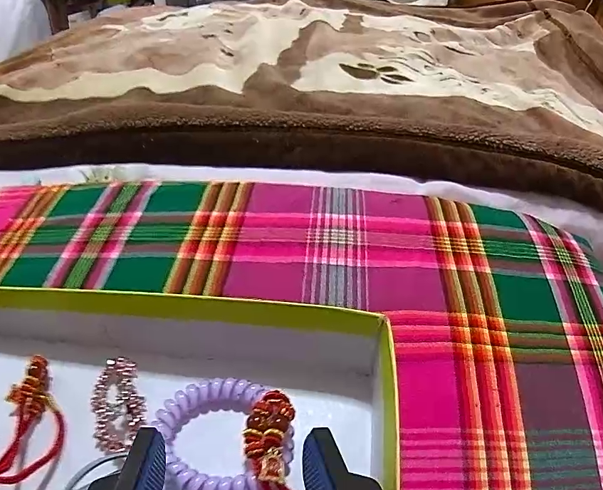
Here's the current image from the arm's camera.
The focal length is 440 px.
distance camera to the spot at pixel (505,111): 23 in.
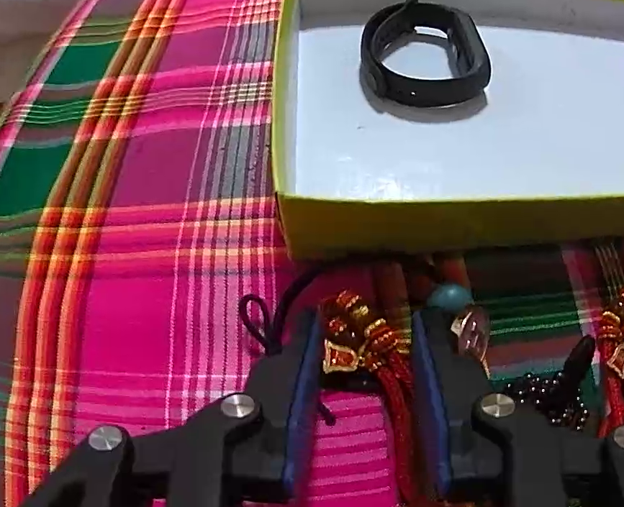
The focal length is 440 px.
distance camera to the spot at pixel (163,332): 5 in.
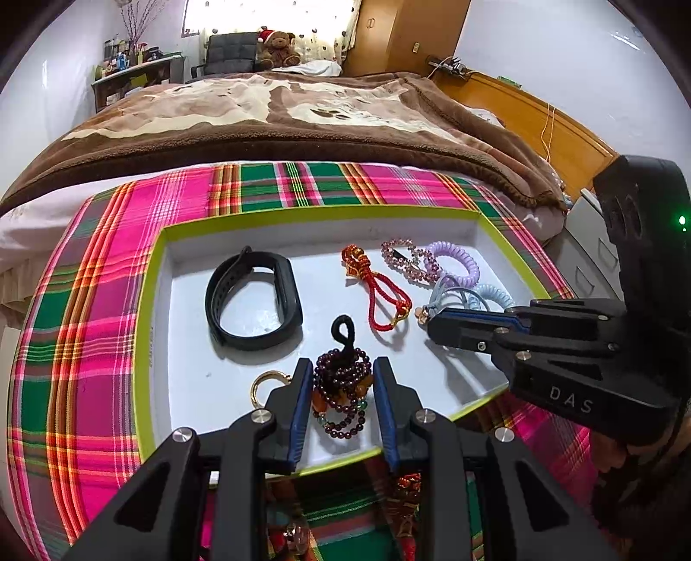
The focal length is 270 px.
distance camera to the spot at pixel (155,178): 9 in.
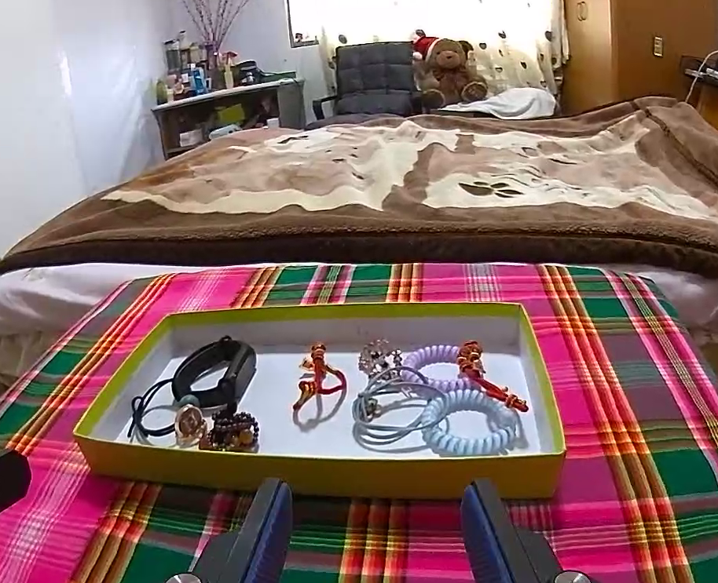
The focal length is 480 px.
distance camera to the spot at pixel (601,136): 57 in.
